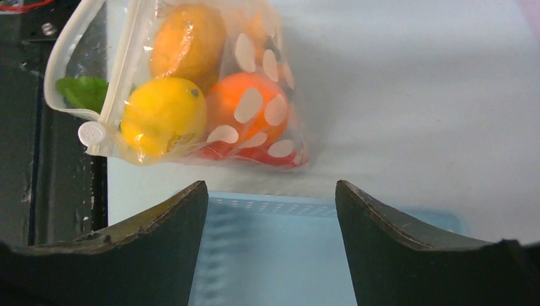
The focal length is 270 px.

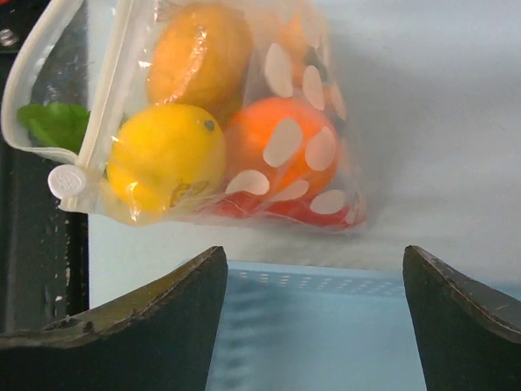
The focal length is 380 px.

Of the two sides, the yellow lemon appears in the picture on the left.
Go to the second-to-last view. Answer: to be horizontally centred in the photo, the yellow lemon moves right.
